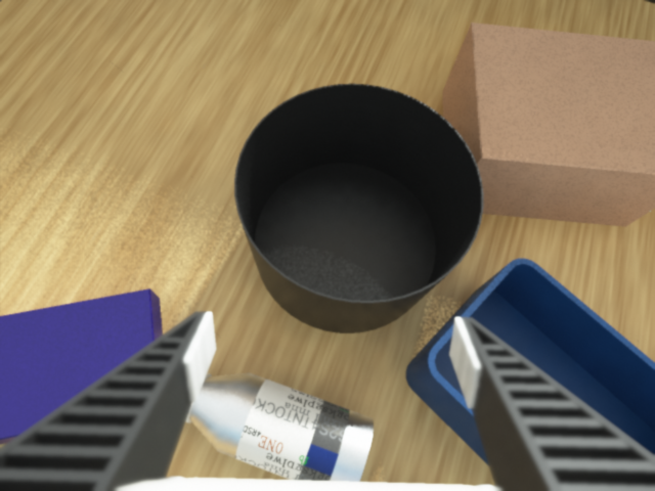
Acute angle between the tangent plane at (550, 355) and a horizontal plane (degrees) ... 0°
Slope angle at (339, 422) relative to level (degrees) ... 36°
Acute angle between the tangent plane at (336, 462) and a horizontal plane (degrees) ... 16°
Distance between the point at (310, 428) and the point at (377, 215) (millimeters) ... 164 millimetres
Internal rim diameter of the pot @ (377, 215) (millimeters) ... 141 millimetres
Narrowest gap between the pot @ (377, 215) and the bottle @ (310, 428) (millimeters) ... 44 millimetres
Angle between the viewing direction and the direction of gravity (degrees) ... 23°
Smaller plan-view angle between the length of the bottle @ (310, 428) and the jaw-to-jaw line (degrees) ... 18°
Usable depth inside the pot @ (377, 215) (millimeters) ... 85 millimetres
